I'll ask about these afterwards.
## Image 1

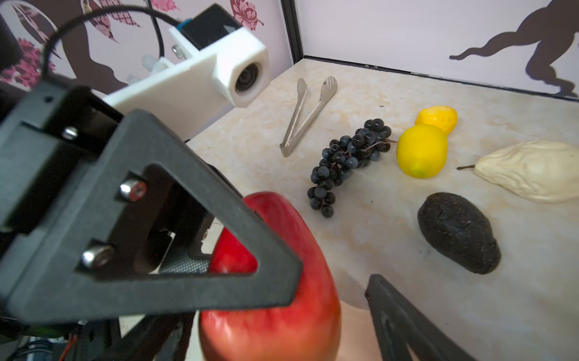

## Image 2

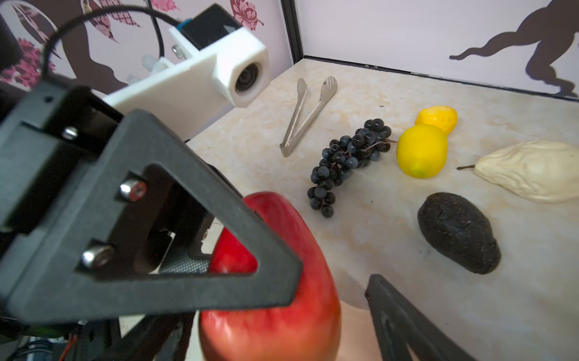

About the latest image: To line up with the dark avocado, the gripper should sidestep right.
